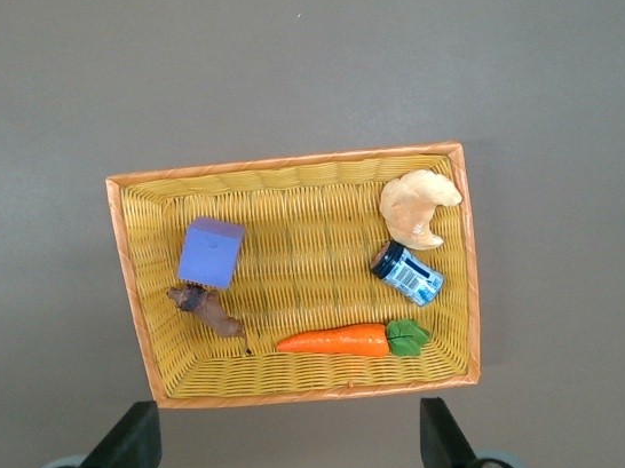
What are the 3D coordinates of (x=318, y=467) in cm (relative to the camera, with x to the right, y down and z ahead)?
(0.9, 32.7, 60.8)

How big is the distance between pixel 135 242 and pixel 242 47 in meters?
0.261

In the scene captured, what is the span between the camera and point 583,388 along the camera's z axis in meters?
0.576

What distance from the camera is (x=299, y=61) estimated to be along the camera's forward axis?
0.531 metres

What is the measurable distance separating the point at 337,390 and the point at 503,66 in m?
0.432

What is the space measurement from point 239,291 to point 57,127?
30.4 centimetres

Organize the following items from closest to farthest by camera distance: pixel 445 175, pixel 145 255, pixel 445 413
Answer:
pixel 445 413 < pixel 445 175 < pixel 145 255

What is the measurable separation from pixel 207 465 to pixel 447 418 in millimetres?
586

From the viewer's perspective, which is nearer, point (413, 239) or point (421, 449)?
point (421, 449)

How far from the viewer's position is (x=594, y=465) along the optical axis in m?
0.592

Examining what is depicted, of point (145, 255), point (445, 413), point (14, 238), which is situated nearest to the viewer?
point (445, 413)

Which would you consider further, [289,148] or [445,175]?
[289,148]

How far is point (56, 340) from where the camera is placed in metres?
0.597

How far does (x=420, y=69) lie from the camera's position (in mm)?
527

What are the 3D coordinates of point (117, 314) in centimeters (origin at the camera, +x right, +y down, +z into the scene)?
(-25.9, 10.7, 58.8)

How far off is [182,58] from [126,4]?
0.090 metres

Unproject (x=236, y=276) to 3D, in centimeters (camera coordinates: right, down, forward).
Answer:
(-9.7, 5.4, 56.5)

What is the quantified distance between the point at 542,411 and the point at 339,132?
1.508 ft

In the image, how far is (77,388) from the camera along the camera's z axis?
1.988 ft

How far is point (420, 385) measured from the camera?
520 mm

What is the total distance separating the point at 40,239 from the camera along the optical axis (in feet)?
1.895

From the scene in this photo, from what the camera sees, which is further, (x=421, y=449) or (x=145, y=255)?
(x=145, y=255)

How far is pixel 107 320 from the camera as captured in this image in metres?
0.590
